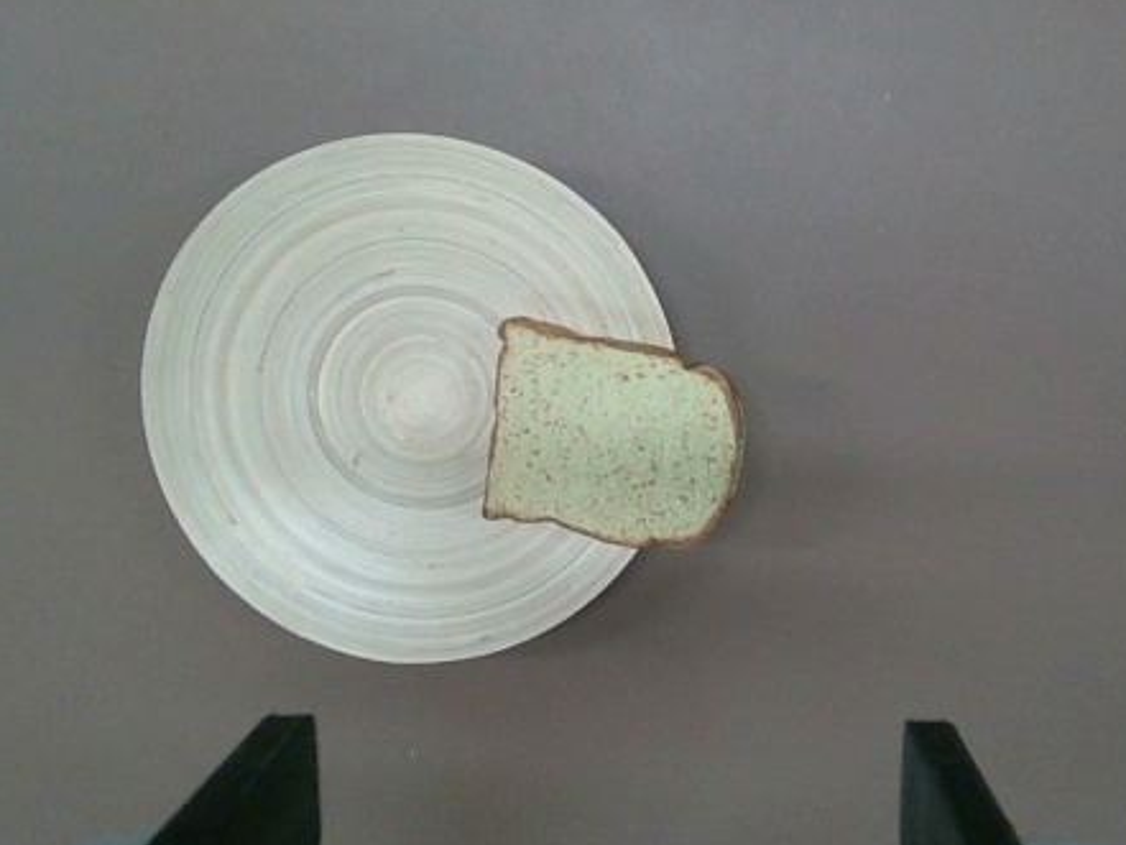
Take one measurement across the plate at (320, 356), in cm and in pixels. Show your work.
Physical size ≈ 30.0 cm
Opposite edges: (351, 652), (444, 140)
Size in the image = √((444 − 351)² + (652 − 140)²) = 520 px
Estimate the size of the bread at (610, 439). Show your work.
Physical size ≈ 14.1 cm
Opposite edges: (496, 415), (739, 466)
Size in the image = √((739 − 496)² + (466 − 415)²) = 248 px
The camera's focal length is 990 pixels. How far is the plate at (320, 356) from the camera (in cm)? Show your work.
Depth = focal length × physical size ÷ size in the image = 990 × 30.0 ÷ 520 = 57.1 cm
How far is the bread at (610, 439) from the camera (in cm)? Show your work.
Depth = focal length × physical size ÷ size in the image = 990 × 14.1 ÷ 248 = 56.3 cm
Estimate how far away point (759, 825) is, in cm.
62.5
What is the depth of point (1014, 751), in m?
0.618
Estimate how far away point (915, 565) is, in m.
0.602
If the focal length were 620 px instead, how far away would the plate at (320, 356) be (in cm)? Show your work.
Depth = focal length × physical size ÷ size in the image = 620 × 30.0 ÷ 520 = 35.8 cm
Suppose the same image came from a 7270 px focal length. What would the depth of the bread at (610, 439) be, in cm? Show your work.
Depth = focal length × physical size ÷ size in the image = 7270 × 14.1 ÷ 248 = 413.3 cm
